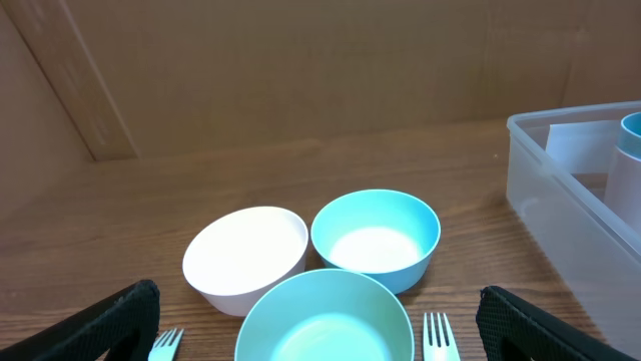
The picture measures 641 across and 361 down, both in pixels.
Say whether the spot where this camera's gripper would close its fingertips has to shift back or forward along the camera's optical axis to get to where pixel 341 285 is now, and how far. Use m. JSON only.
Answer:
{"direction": "forward", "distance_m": 0.170}

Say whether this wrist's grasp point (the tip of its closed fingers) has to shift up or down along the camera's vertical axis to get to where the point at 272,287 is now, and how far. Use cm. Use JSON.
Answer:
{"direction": "down", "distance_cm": 5.2}

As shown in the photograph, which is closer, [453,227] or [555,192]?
[555,192]

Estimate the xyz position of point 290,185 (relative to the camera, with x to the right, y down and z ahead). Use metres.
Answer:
(-0.045, 0.005, 0.485)

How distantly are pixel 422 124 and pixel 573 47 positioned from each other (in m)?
0.258

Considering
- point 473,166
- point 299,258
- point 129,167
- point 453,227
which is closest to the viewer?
point 299,258

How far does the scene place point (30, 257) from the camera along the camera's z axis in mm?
423

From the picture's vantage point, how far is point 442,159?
48.3cm

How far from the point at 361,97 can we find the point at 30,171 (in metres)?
0.589

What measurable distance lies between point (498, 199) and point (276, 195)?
0.287 m

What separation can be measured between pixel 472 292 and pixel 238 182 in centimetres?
36.3

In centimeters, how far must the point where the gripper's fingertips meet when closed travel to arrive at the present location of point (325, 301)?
18.8

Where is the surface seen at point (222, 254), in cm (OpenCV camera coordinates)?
(-10.8, 7.9, 35.5)

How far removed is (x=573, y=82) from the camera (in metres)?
0.542

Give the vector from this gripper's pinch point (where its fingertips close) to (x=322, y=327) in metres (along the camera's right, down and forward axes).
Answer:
(0.001, 0.087, 0.173)

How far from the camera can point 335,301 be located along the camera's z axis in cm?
27.1

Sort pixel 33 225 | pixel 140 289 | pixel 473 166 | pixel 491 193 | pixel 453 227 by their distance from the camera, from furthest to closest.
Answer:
pixel 33 225 → pixel 473 166 → pixel 491 193 → pixel 453 227 → pixel 140 289

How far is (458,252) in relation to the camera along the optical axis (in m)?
0.326

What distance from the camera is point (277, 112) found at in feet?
1.938

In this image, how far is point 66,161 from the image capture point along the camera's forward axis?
0.625m

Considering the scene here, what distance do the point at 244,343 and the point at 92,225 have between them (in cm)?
37.4

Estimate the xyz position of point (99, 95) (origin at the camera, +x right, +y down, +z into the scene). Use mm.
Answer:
(-406, -157, 589)

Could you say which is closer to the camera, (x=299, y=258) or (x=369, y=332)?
(x=369, y=332)

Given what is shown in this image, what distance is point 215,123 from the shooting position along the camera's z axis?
1.994 feet

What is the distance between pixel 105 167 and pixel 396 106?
1.883 ft

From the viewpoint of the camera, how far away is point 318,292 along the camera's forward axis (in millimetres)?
268

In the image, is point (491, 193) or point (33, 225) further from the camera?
point (33, 225)
